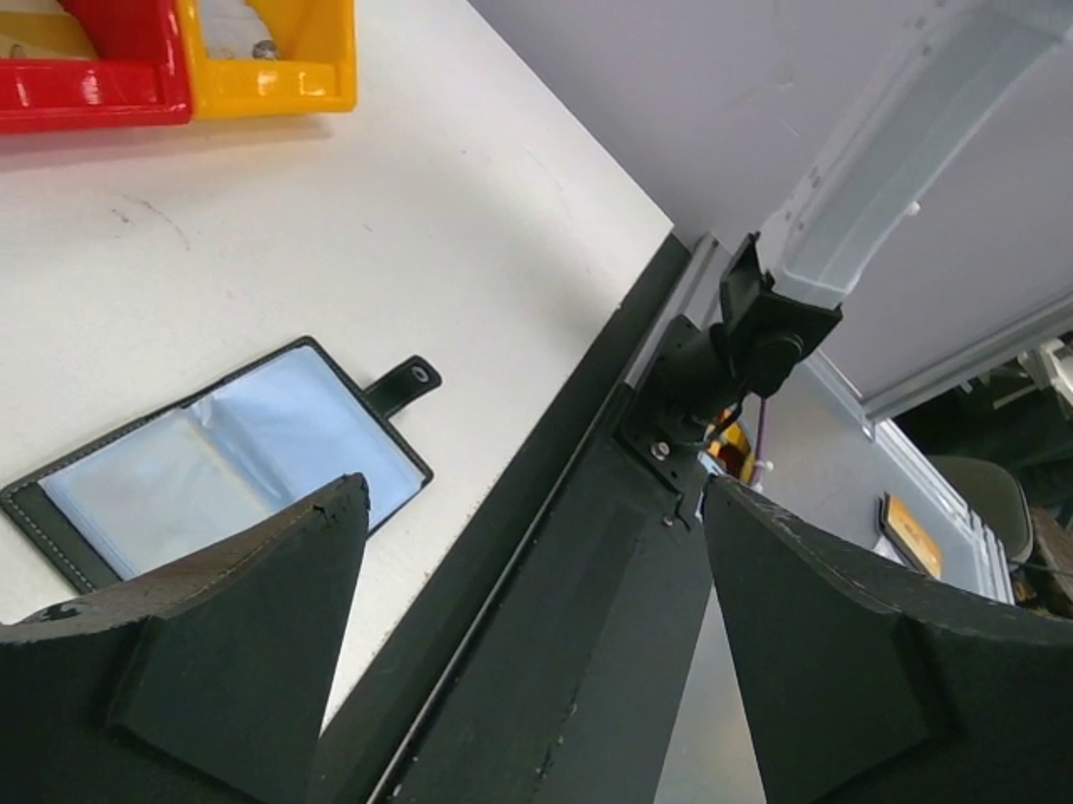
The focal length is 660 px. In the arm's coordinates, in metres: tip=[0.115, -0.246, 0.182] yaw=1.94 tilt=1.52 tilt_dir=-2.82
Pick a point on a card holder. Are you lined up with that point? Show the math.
Card holder: at (222, 459)
Spot straight below the gripper: (273, 657)
Error right in the picture ≈ -0.041 m
Error up in the picture ≈ 0.076 m
Picture right, in the arm's axes = (cos(yaw), sin(yaw)) = (cos(1.94), sin(1.94)) = (-0.361, 0.933)
Picture up, in the arm's axes = (-sin(yaw), cos(yaw)) = (-0.933, -0.361)
Move = error right · picture right + error up · picture up = -0.041 · (-0.361, 0.933) + 0.076 · (-0.933, -0.361) = (-0.056, -0.066) m
Target = tip + move = (0.115, -0.246) + (-0.056, -0.066) = (0.059, -0.312) m
Distance to move = √((-0.056)² + (-0.066)²) = 0.087 m
Lined up (within 0.02 m)? 0.087 ≥ 0.02, so no
